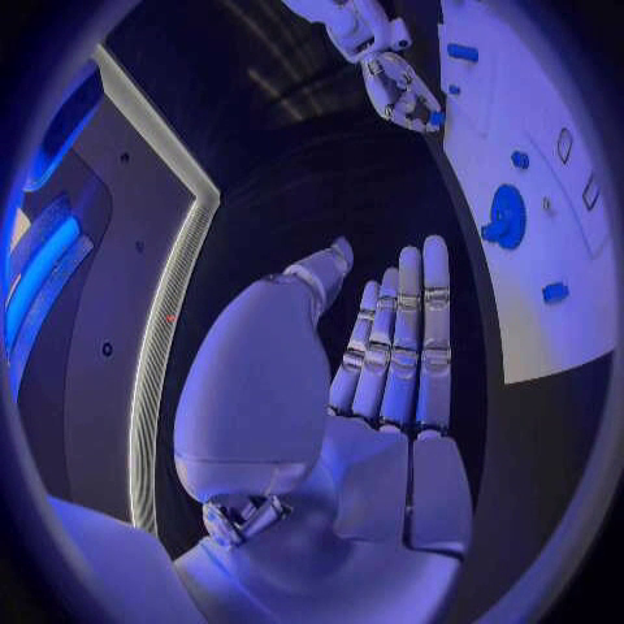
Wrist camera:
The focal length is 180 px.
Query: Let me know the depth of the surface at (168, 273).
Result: About 0.990 m
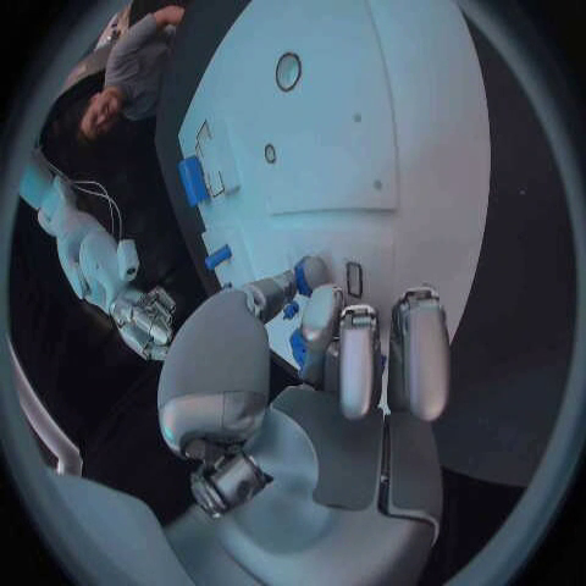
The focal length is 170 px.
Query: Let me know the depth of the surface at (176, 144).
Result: About 0.221 m
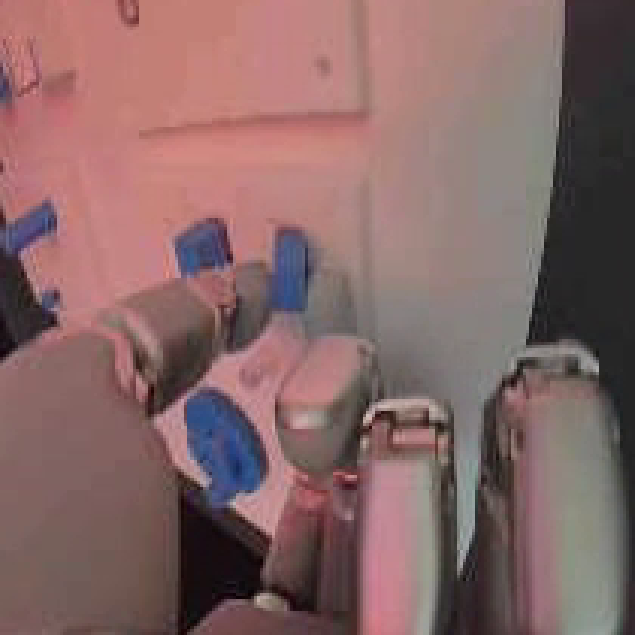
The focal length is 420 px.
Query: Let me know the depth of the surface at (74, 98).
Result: About 0.176 m
